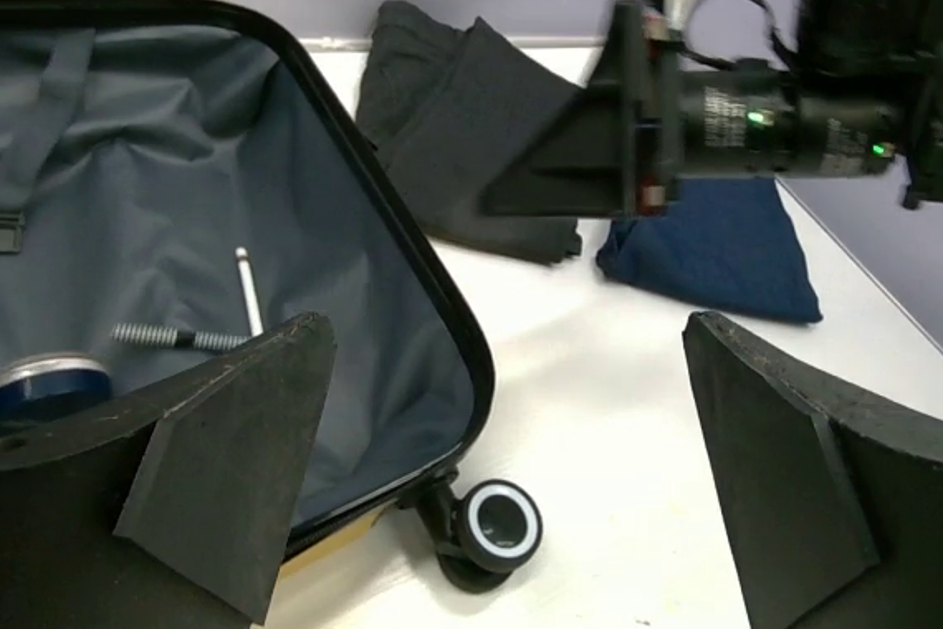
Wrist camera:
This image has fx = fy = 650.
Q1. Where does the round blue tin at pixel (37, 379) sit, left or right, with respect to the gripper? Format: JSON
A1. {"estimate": "left"}

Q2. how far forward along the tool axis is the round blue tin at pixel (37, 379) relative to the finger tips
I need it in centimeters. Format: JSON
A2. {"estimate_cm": 9.7}

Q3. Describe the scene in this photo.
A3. An open suitcase with a grey lining lies on a white surface, with a few small items inside it. Folded dark grey and navy cloth items lie beyond it. Black gripper jaws show at the bottom, and part of another robot arm reaches in from the upper right.

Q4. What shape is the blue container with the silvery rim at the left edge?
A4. Round, like a short cylinder

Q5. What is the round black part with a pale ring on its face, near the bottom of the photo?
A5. A suitcase wheel

